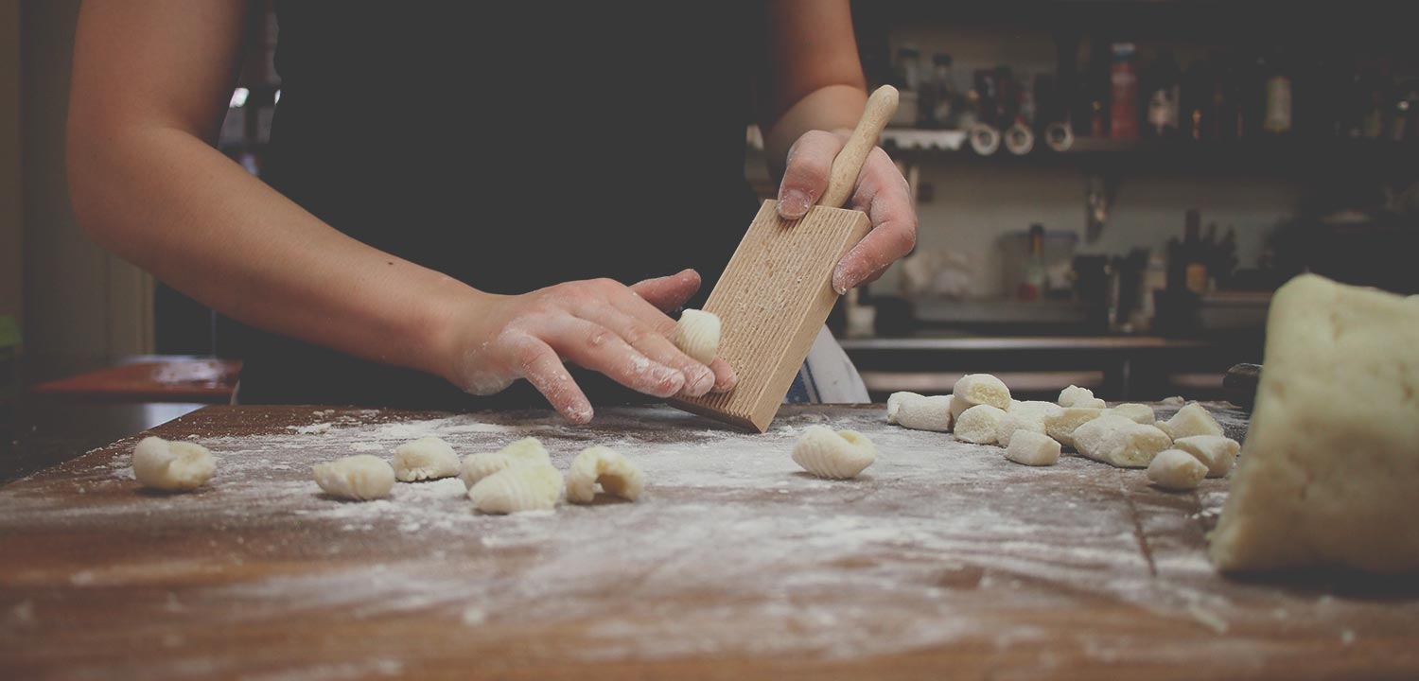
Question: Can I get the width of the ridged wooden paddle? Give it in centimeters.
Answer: 6.1 cm

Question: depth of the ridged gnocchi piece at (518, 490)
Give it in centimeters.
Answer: 58.6 cm

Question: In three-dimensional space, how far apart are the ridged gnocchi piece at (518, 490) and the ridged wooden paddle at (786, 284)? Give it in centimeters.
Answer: 23.6 cm

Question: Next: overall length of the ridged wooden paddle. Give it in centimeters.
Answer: 20.6 cm

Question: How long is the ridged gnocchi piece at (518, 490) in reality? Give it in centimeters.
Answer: 4.0 cm

